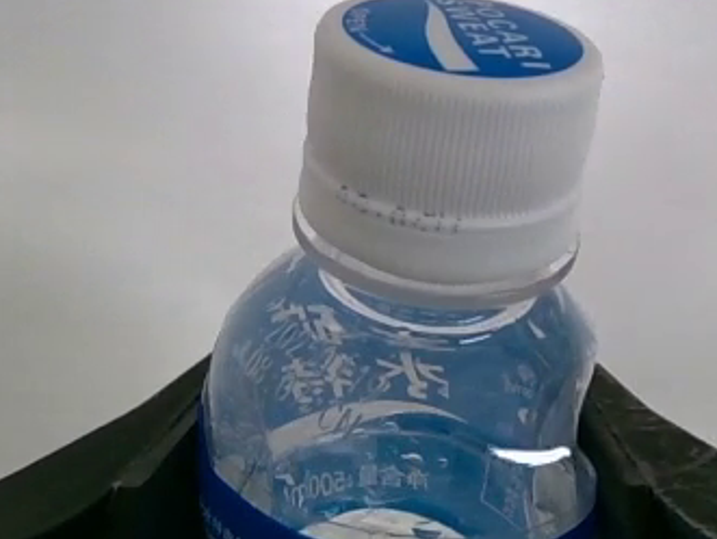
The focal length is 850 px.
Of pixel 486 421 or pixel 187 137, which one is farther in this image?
pixel 187 137

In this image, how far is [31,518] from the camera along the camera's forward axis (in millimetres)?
77

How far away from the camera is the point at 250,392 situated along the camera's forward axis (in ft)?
0.319

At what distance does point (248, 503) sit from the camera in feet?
0.301

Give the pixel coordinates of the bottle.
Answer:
(403, 470)

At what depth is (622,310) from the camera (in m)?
0.340

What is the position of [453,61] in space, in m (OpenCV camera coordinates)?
(0.010, -0.021, 0.084)

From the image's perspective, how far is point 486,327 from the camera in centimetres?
9.6

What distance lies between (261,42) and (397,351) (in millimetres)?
204

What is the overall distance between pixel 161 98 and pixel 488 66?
0.204m

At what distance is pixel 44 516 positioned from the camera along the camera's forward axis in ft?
0.254

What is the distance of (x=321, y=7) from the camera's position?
0.923ft

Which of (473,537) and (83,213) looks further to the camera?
(83,213)

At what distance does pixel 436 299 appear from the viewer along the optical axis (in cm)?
8.9

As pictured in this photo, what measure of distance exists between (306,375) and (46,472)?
2.9 centimetres

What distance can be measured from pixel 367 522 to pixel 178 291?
0.206 metres

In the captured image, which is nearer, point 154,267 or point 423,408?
point 423,408

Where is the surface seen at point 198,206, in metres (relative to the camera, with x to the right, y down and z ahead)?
(-0.051, -0.020, 0.280)
